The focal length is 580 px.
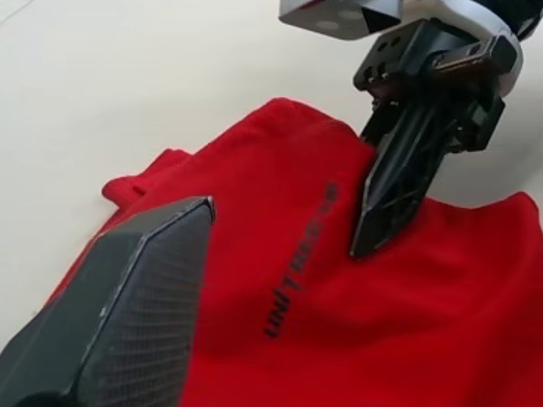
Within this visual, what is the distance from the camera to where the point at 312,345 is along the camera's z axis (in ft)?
0.69

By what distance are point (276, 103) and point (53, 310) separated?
0.712ft

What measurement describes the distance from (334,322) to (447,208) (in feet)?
0.26

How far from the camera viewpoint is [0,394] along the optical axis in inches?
2.37

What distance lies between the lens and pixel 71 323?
66mm

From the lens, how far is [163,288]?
80 mm

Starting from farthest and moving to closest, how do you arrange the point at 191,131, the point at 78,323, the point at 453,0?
the point at 191,131
the point at 453,0
the point at 78,323

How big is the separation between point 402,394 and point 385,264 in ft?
0.17

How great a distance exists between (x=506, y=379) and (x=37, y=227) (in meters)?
0.20

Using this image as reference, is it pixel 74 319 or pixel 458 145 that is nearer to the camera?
pixel 74 319

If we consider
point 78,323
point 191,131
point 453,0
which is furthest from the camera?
point 191,131

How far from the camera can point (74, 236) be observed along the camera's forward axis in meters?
0.27

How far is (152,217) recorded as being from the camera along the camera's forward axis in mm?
90

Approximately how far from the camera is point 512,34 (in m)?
0.23

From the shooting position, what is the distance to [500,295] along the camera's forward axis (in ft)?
0.72

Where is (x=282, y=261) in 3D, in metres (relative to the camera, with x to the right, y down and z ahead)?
(0.005, 0.022, 0.223)

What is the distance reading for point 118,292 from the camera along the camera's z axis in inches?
2.71

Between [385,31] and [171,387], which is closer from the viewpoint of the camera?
[171,387]

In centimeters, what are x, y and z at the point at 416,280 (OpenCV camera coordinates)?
(5.7, 3.1, 22.7)

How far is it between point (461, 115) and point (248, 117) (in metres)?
0.10

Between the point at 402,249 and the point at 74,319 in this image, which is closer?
the point at 74,319

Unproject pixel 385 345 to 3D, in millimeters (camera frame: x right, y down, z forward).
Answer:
(41, 51, 210)
